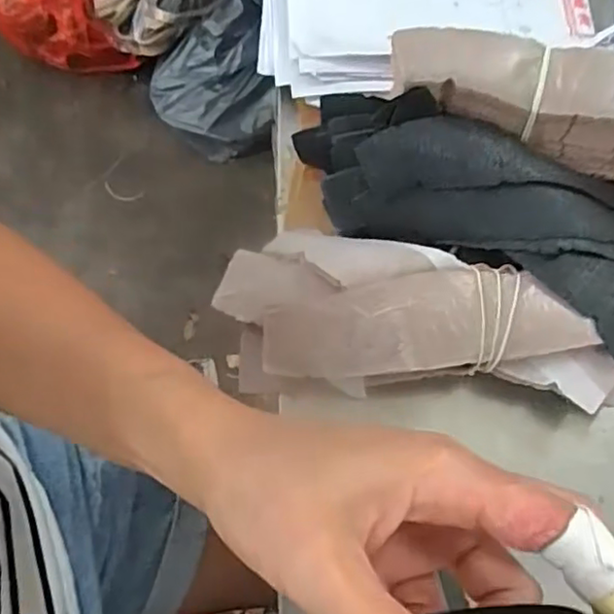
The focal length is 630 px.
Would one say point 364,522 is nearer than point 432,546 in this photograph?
Yes

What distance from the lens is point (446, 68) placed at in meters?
0.306

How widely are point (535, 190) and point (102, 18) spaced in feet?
3.597

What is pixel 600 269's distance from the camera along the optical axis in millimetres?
307

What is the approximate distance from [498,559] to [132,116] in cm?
121.8

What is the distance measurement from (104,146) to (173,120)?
0.577 ft

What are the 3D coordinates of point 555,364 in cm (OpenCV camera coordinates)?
(12.0, 2.8, 30.1)

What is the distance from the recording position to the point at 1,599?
0.316m

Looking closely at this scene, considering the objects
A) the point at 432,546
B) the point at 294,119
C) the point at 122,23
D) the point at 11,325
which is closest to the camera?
the point at 432,546

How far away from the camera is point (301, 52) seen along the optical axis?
37.3 centimetres

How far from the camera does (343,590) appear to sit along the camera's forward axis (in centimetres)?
16.5

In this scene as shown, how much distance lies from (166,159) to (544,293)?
1.037 metres

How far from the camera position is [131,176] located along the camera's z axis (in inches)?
47.32

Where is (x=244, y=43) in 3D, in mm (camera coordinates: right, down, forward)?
(-113, -480, 1145)

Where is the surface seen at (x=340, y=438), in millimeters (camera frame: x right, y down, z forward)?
(10, 40, 192)

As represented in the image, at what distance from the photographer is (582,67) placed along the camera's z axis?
31.1cm

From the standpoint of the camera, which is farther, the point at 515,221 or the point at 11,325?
the point at 515,221

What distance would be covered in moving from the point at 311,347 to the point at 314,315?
16 millimetres

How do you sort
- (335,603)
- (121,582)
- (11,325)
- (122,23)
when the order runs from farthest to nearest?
(122,23), (121,582), (11,325), (335,603)

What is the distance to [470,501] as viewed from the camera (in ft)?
0.583

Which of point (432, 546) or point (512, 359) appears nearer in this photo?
point (432, 546)

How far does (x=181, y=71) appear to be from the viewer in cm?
116.3

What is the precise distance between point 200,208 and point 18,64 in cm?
51.1
